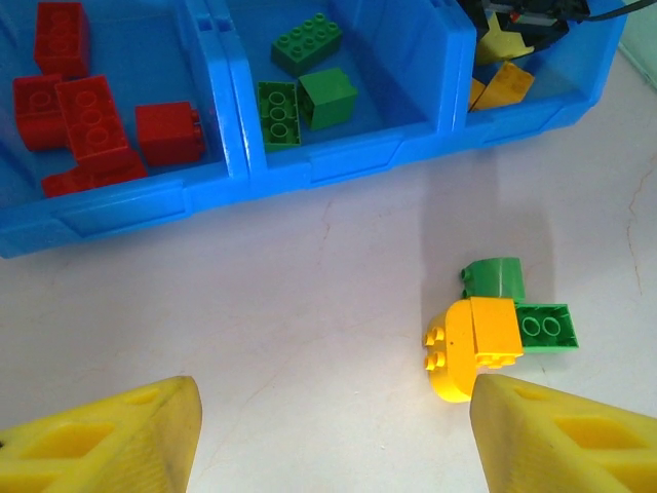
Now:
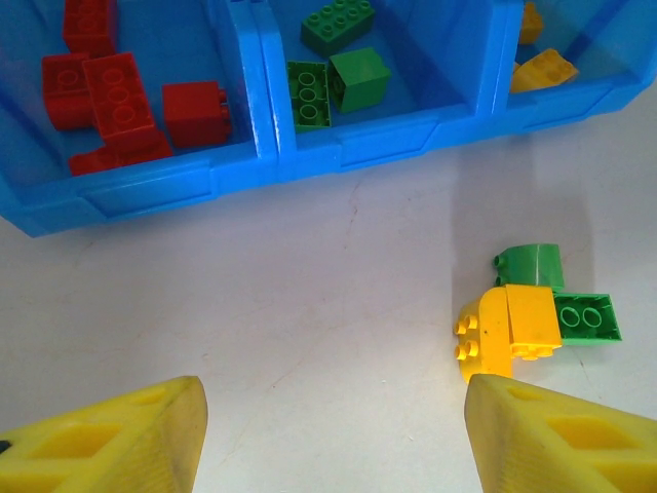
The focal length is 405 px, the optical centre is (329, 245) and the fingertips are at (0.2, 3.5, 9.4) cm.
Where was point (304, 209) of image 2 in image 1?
[277, 224]
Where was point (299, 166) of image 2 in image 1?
[270, 184]
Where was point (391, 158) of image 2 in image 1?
[360, 174]
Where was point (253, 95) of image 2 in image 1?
[223, 117]
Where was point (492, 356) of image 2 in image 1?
[458, 366]
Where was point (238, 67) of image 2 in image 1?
[209, 90]
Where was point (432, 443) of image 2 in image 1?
[403, 451]
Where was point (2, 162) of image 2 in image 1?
out of view
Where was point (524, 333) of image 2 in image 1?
[487, 343]
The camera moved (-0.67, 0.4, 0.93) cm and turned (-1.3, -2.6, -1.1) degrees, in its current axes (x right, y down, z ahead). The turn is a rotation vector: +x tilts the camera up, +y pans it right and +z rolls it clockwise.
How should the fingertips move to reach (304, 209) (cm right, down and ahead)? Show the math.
In image 1: (277, 224)
Lens distortion: small
Corrected for the turn = (277, 224) rotated by (1.3, 2.6, 1.1) degrees = (296, 214)
Disparity in x = 296 - 304 = -8 px, too small to triangulate
Estimated depth ~ 29.7 cm
Right of the camera = (x - centre x) * depth / focal length = (304 - 329) * 29.7 / 405 = -1.8 cm
Down from the camera = (y - centre y) * depth / focal length = (209 - 245) * 29.7 / 405 = -2.6 cm
From the fingertips = (right, down, depth) - fingertips = (-1.8, -2.6, 29.7) - (0.2, 3.5, 9.4) = (-2.0, -6.1, 20.3) cm
Between the fingers? no
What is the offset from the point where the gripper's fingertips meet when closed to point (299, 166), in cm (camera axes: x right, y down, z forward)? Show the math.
In image 1: (270, 184)
Lens distortion: small
Corrected for the turn = (270, 184) rotated by (1.3, 2.6, 1.1) degrees = (290, 174)
Disparity in x = 290 - 299 = -9 px, too small to triangulate
Estimated depth ~ 26.3 cm
Right of the camera = (x - centre x) * depth / focal length = (299 - 329) * 26.3 / 405 = -1.9 cm
Down from the camera = (y - centre y) * depth / focal length = (166 - 245) * 26.3 / 405 = -5.1 cm
From the fingertips = (right, down, depth) - fingertips = (-1.9, -5.1, 26.3) - (0.2, 3.5, 9.4) = (-2.1, -8.6, 16.9) cm
Between the fingers? no
